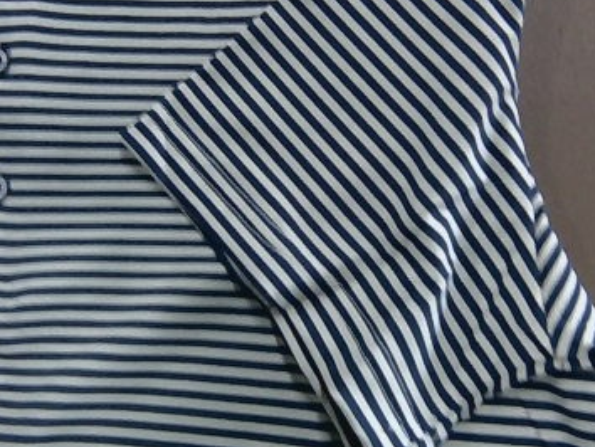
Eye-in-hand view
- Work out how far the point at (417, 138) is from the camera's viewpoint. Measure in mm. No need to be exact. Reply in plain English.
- Judging by eye, the point at (417, 138) is 271 mm from the camera.
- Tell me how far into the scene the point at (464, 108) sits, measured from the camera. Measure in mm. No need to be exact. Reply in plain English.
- From the lens, the point at (464, 108) is about 268 mm away.
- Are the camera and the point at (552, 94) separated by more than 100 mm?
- Yes.
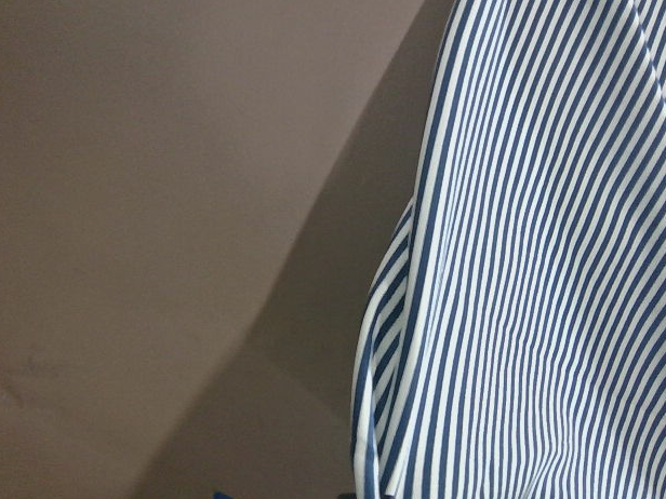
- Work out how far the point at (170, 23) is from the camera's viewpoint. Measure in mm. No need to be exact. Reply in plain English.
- Judging by eye, the point at (170, 23) is 239 mm from the camera.
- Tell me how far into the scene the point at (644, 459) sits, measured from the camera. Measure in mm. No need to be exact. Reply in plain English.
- From the lens, the point at (644, 459) is about 253 mm away.
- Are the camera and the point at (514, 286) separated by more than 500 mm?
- No.
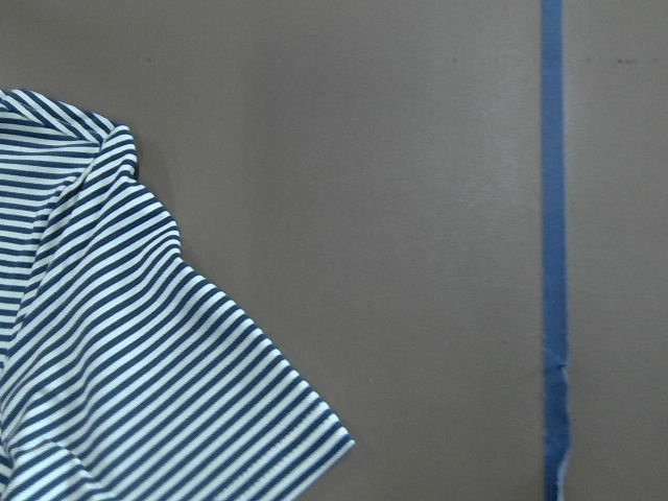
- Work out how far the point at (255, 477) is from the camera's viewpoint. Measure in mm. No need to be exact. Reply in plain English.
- Judging by eye, the point at (255, 477) is 204 mm from the camera.
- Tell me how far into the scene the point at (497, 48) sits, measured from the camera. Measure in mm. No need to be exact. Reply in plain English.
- From the lens, the point at (497, 48) is about 249 mm away.
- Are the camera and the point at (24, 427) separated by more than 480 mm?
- No.
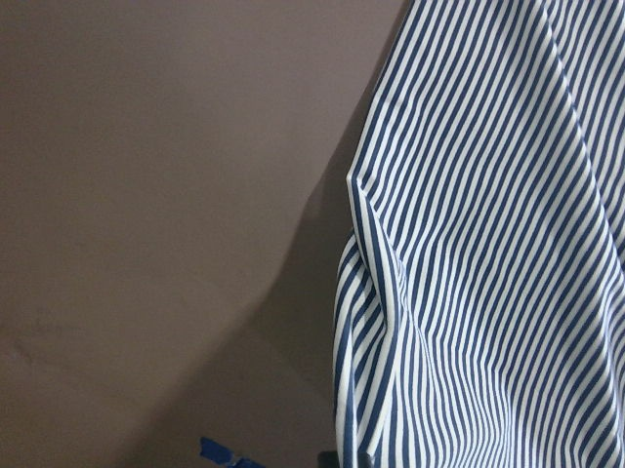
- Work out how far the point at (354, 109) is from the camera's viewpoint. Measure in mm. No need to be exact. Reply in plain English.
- Judging by eye, the point at (354, 109) is 259 mm from the camera.
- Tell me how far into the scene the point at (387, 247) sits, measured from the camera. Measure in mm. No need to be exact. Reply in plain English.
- From the lens, the point at (387, 247) is about 230 mm away.
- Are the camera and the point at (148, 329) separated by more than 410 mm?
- No.
